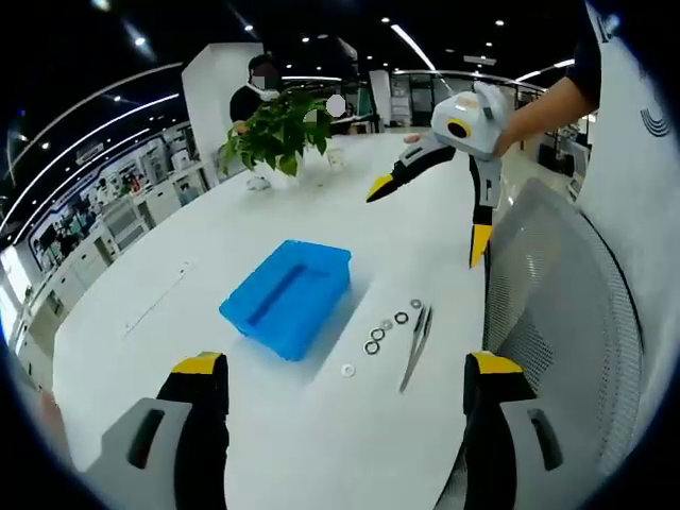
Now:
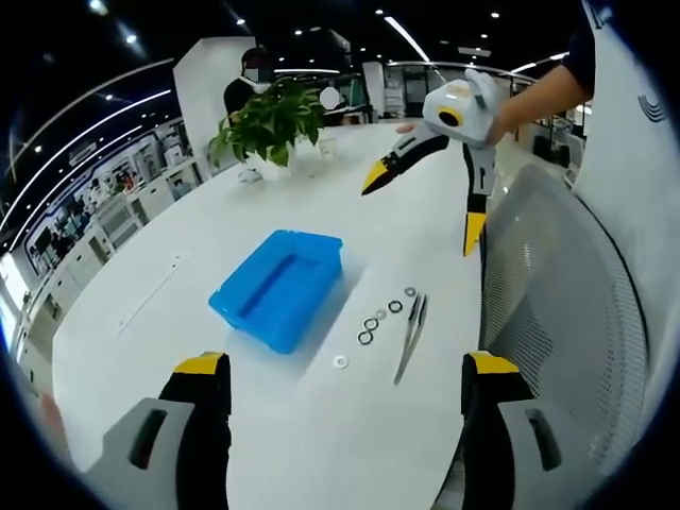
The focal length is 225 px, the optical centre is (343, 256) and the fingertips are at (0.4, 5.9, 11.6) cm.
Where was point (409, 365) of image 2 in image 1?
[414, 374]
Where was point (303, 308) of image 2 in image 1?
[312, 318]
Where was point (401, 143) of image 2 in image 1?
[407, 153]
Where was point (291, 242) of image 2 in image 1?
[300, 253]
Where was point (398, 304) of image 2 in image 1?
[404, 315]
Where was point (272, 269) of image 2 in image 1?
[281, 278]
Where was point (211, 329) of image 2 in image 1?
[220, 336]
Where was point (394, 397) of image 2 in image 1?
[399, 405]
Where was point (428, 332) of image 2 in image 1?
[433, 342]
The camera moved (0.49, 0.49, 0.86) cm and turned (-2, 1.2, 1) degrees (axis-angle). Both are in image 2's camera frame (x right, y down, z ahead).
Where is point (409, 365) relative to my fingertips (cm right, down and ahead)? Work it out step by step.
Match in image 1: (414, 374)
Lens distortion: too large to triangulate
Estimated depth ~ 21.0 cm
Right of the camera ~ 7.0 cm
Down from the camera ~ 11.4 cm
Offset = (right, down, depth) - fingertips = (7.0, 11.4, 21.0) - (0.4, 5.9, 11.6) = (6.6, 5.5, 9.4) cm
Would closing now pinch that exact spot? no
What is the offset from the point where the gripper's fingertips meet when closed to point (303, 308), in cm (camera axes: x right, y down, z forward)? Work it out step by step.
Match in image 1: (312, 318)
Lens distortion: small
With the camera's turn undone = (312, 318) rotated by (2, -1.2, -1) degrees = (308, 310)
Shift in x = 308 - 303 = 5 px, too small to triangulate
Estimated depth ~ 24.8 cm
Right of the camera ~ -4.6 cm
Down from the camera ~ 5.9 cm
Offset = (right, down, depth) - fingertips = (-4.6, 5.9, 24.8) - (0.4, 5.9, 11.6) = (-5.0, 0.0, 13.2) cm
Would closing now pinch that exact spot? no
